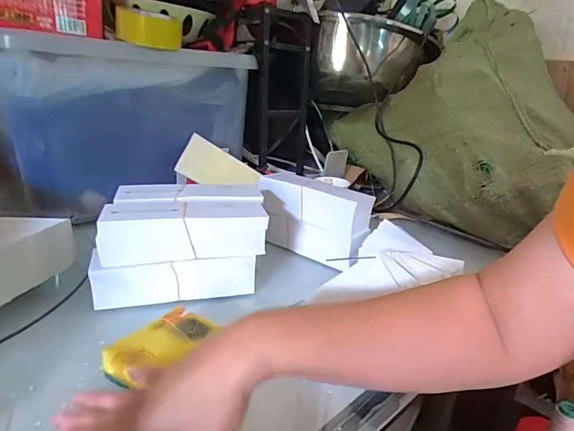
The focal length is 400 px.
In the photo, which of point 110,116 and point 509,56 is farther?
point 509,56

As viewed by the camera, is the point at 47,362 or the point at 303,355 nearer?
the point at 303,355

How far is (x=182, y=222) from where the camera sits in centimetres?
49.5

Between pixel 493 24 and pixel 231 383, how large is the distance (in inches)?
41.49

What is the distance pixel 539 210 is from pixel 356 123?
1.577 ft

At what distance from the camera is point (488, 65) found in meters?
0.86

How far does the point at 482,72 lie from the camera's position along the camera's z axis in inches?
33.25

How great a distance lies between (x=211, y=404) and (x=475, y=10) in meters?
1.13

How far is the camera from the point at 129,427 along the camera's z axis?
0.863ft

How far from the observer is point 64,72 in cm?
66.9

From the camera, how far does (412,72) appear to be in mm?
975

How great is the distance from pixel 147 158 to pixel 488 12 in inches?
35.42

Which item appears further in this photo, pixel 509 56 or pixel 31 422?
pixel 509 56

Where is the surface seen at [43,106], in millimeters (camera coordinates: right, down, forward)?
(-405, -182, 695)

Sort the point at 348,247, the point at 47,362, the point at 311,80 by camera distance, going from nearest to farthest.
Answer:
the point at 47,362 → the point at 348,247 → the point at 311,80

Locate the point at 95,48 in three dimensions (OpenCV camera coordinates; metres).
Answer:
(-0.304, -0.267, 0.659)

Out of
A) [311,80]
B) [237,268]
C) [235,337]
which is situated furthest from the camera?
[311,80]

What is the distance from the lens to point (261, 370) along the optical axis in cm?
26.3

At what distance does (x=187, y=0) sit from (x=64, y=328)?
675 mm

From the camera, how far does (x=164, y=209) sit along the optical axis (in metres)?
0.52

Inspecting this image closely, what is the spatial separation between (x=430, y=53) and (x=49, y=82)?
0.81 meters

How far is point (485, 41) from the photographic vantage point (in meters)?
0.92

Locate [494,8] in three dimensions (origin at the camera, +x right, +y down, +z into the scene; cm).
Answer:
(52.3, -51.9, 96.7)
